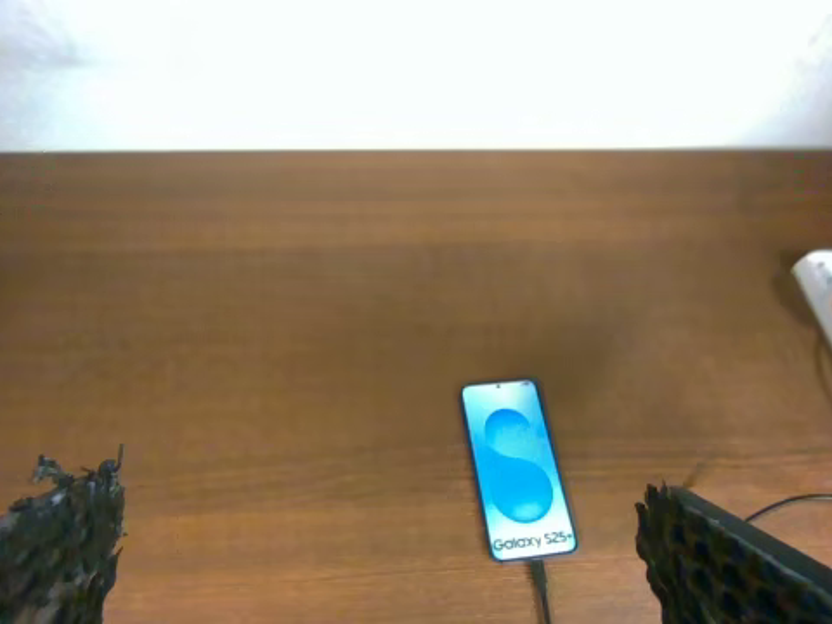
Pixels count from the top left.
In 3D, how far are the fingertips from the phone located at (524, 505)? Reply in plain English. roughly 0.432 meters
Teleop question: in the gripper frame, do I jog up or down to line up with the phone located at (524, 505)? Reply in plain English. Go down.
